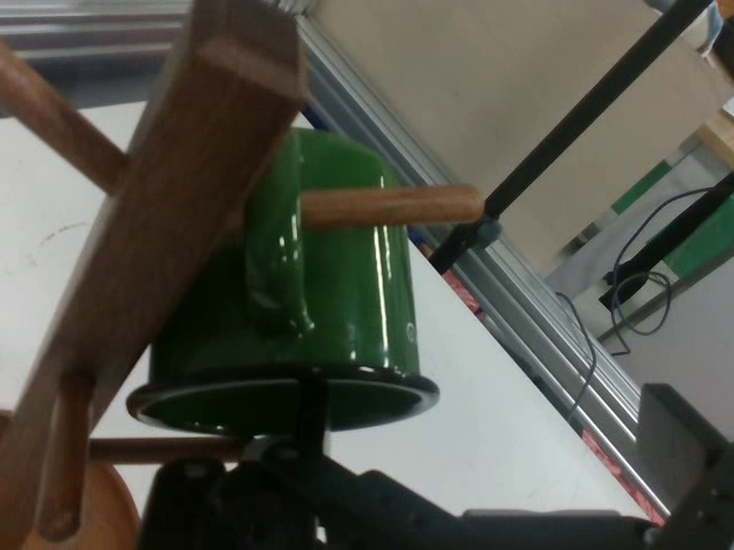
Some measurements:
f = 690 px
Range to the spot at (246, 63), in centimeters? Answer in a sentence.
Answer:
From the viewpoint of this photo, the spot at (246, 63) is 12.3 cm away.
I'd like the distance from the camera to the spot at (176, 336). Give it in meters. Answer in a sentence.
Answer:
The camera sees the spot at (176, 336) at a depth of 0.181 m.
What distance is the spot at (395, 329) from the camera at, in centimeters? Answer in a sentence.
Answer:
The distance from the camera to the spot at (395, 329) is 19.2 cm.
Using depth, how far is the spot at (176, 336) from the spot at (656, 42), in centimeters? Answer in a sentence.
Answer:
From the spot at (176, 336) to the spot at (656, 42) it is 56.2 cm.
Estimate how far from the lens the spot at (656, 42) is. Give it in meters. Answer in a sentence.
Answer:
In this image, the depth of the spot at (656, 42) is roughly 0.605 m.
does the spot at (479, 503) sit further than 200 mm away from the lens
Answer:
Yes.
